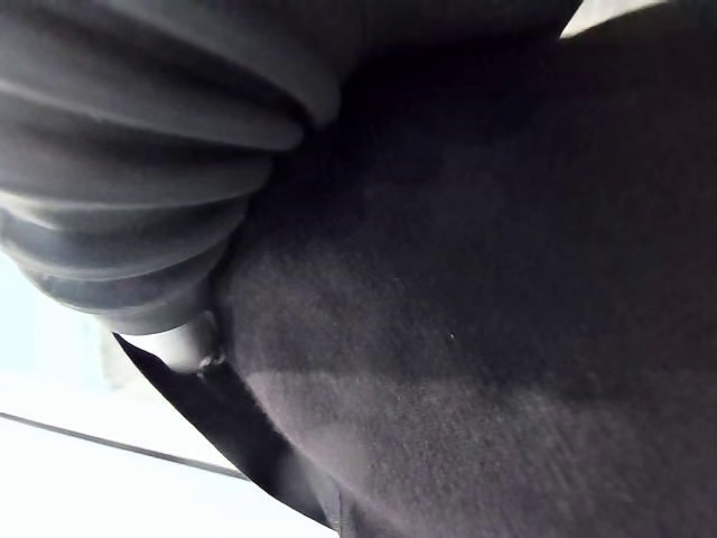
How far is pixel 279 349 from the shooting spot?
0.07m

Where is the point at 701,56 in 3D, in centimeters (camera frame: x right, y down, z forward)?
(6.7, -4.2, 6.1)

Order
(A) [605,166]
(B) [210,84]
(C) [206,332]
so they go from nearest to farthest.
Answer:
(B) [210,84]
(A) [605,166]
(C) [206,332]

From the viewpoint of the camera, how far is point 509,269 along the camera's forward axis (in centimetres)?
6.4

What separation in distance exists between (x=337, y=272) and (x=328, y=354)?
0.054 ft

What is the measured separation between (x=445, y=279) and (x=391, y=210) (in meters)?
0.02

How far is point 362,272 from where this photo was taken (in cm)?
6.6

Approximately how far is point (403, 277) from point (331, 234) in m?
0.02

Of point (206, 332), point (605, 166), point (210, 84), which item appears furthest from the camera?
point (206, 332)

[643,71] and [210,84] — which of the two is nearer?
[210,84]

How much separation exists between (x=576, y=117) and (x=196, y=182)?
0.07 meters

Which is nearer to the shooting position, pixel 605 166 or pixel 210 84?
pixel 210 84

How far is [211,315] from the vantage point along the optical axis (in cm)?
8.2

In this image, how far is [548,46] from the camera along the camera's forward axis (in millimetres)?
70

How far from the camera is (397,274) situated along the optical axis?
65 mm

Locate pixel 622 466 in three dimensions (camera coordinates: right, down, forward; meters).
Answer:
(0.043, 0.029, 0.053)

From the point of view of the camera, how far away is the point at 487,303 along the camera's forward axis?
0.211ft

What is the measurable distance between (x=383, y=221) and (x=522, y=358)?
1.40 inches

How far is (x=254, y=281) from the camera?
0.07 metres

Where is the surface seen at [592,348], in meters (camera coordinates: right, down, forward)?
(0.041, 0.011, 0.058)

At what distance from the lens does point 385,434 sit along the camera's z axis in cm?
6.7

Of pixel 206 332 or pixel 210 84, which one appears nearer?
pixel 210 84

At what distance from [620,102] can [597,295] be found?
0.124ft
